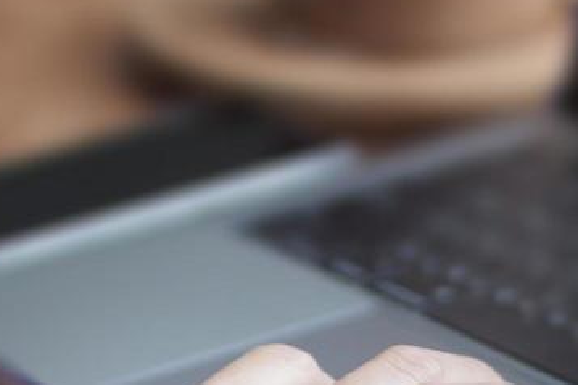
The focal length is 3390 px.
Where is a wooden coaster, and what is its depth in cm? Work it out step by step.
Pixel: (314, 73)
Opposite edges: (131, 15), (543, 99)
Span in pixels = √((543 − 131)² + (99 − 15)²) = 420 px
Actual span ≈ 11.0 cm
Depth = focal length × actual span / span in pixels = 3390 × 11.0 / 420 = 88.8 cm
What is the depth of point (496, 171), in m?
0.810
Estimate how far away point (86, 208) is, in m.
0.797
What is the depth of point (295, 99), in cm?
87.4
